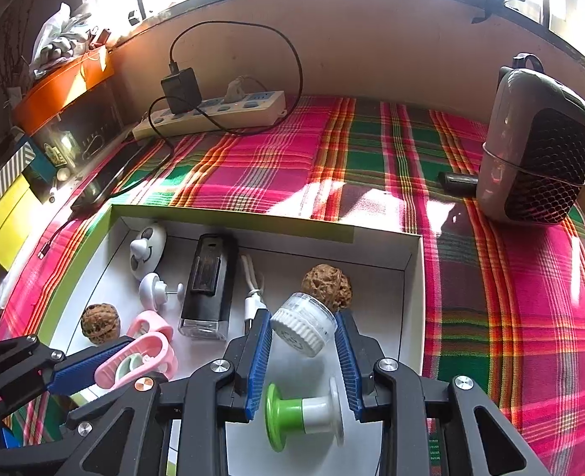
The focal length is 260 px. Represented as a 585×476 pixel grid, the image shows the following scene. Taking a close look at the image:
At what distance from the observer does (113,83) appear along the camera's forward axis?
0.370 m

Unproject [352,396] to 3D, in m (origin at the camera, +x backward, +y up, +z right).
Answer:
(-0.071, -0.052, 0.020)

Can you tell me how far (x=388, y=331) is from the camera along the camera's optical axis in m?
0.128

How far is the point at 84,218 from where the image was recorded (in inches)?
9.59

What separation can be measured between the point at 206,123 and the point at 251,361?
32.6 centimetres

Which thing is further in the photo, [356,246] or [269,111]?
[269,111]

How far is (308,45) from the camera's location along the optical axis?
30.5cm

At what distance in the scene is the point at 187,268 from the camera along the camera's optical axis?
17.1 cm

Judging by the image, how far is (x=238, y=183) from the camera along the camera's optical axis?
22.8cm

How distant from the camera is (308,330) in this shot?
101 mm

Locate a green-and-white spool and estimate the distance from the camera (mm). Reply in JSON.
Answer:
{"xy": [302, 415], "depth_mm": 86}

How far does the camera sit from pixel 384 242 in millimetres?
136

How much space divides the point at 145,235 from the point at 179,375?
0.329 ft

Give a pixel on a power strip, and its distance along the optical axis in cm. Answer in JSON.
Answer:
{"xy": [215, 113], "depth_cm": 30.4}

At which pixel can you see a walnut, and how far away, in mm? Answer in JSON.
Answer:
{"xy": [327, 286], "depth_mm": 125}

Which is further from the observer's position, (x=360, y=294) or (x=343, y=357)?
(x=360, y=294)

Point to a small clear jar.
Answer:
(302,323)

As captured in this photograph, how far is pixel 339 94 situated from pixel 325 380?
39.1cm

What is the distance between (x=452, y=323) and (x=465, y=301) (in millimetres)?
19

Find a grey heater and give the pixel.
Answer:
[539,149]

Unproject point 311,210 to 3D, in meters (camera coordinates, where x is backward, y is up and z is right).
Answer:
(-0.195, 0.021, 0.014)

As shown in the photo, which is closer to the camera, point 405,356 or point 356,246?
point 405,356

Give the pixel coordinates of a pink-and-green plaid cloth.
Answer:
(531, 307)
